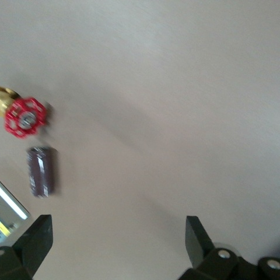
Range to the red-handled valve at (20,115)? Answer: around 25.4 cm
Before I pick it up, is the electrolytic capacitor at (41,171) wider than 1.7 cm? Answer: yep
Let me know the length of the electrolytic capacitor at (41,171). Answer: around 6.7 cm
